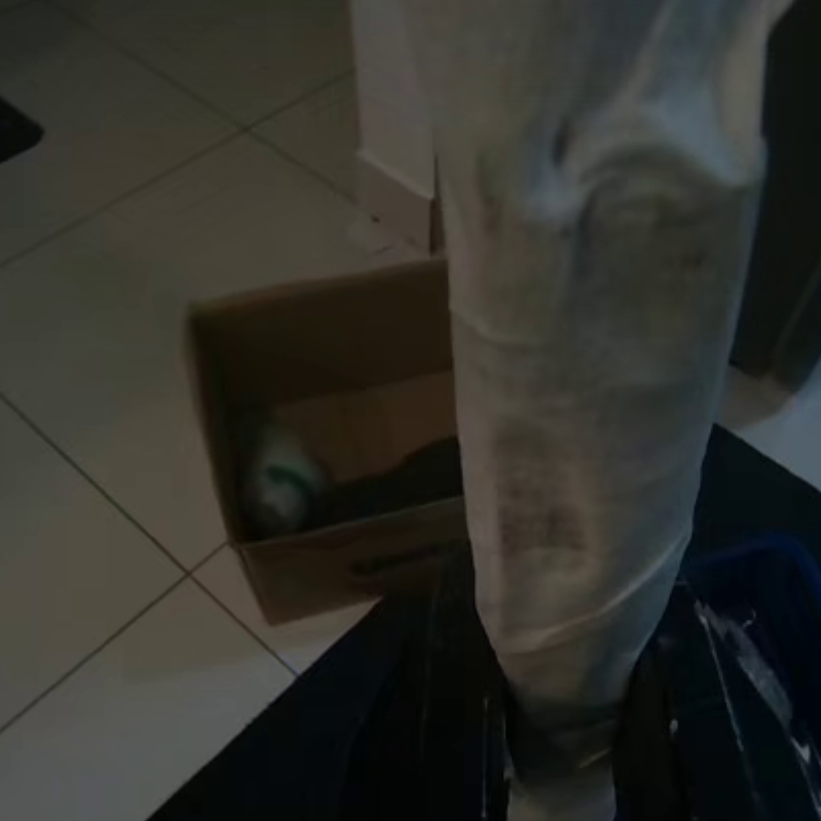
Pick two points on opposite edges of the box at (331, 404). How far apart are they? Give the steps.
Physical size ≈ 31.5 cm
Opposite edges: (311, 282), (365, 599)
Size in the image = √((365 − 311)² + (599 − 282)²) = 322 px
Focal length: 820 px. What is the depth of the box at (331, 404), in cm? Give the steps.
Distance from the camera = focal length × physical size / size in the image = 820 × 31.5 / 322 = 80.2 cm
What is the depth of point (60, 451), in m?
0.877
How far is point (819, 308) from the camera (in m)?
0.843
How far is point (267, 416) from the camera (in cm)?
88.9
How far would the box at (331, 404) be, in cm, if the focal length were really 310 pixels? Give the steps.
Distance from the camera = focal length × physical size / size in the image = 310 × 31.5 / 322 = 30.3 cm
